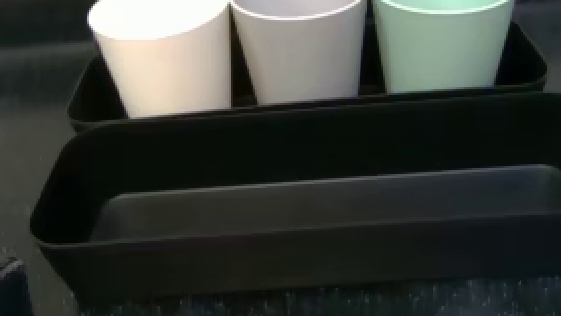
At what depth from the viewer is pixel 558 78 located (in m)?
0.400

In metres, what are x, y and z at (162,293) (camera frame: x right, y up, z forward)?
(-0.052, -0.059, 0.290)

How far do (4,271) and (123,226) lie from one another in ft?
0.818

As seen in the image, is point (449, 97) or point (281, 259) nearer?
point (281, 259)

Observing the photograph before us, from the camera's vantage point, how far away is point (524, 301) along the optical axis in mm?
272

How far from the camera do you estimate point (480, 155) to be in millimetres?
335

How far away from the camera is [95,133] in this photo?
331mm

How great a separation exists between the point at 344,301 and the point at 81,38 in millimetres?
313

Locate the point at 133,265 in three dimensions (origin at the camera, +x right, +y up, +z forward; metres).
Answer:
(-0.062, -0.045, 0.278)

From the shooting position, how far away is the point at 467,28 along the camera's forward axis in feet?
1.017

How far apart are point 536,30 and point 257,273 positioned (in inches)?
11.44

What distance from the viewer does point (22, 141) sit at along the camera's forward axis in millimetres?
404

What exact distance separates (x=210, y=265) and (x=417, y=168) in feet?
0.420

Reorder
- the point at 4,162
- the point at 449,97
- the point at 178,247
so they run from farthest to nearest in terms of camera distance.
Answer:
the point at 4,162, the point at 449,97, the point at 178,247

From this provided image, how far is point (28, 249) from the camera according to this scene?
1.083 feet

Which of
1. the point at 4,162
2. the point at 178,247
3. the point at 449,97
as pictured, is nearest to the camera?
the point at 178,247

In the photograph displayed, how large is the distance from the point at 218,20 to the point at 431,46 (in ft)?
0.372

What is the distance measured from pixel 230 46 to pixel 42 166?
0.431 feet

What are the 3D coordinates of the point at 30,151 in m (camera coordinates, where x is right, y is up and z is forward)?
(-0.152, 0.005, 0.396)

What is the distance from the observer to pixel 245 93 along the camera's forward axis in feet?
1.294

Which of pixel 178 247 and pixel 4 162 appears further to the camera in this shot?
pixel 4 162

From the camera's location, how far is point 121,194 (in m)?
0.355
